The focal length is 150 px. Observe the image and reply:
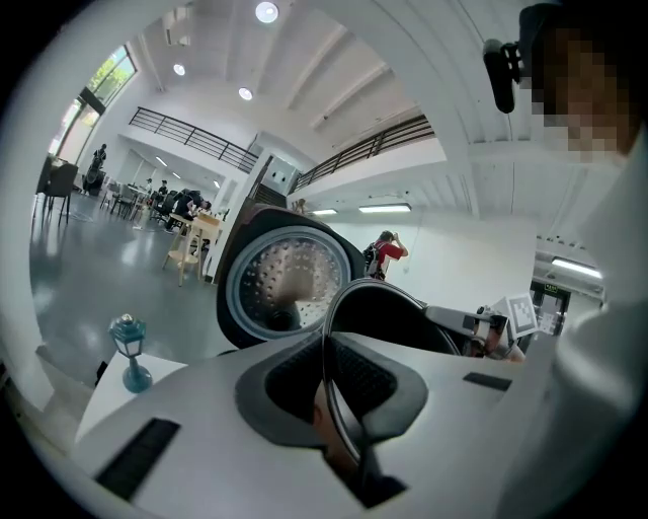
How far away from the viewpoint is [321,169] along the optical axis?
13.558 feet

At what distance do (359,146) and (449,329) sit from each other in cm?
387.8

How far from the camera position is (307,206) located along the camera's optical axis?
476.8cm

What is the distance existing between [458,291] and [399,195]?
1.977m

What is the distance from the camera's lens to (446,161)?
1215 millimetres

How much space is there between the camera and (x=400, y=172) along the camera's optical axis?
70.27 inches

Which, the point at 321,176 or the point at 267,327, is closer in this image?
the point at 267,327

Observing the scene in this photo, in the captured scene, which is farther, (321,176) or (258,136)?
(258,136)

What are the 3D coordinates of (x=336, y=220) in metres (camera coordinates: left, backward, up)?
(-0.371, -4.555, 1.166)

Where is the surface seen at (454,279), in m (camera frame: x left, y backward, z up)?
(-1.948, -1.887, -0.308)

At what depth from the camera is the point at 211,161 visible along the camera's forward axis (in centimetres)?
378.7

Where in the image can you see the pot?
[396, 314]

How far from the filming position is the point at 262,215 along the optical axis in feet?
0.652

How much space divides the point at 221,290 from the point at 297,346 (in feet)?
0.597

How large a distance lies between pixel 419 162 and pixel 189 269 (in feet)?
11.193

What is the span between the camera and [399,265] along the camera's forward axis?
105.99 inches

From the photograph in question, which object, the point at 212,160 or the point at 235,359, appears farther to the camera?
the point at 212,160

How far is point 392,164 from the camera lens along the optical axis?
6.087 ft
